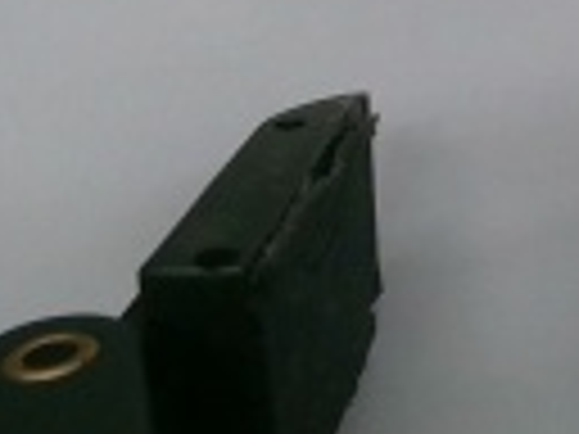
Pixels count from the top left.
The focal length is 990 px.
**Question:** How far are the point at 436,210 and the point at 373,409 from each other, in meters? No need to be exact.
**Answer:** 0.02 m

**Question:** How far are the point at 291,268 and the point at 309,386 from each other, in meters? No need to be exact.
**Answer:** 0.01 m

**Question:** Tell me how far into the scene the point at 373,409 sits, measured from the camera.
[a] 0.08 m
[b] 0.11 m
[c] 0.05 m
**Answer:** b

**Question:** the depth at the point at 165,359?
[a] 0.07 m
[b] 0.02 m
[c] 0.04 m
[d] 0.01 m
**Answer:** a

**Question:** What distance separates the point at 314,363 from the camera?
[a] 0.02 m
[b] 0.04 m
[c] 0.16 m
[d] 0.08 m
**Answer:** d

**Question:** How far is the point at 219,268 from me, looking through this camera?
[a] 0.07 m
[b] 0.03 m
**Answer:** a

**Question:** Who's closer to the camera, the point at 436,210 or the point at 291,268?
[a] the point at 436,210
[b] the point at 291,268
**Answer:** b

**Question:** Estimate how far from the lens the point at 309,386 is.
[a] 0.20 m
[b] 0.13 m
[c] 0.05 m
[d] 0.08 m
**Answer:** d

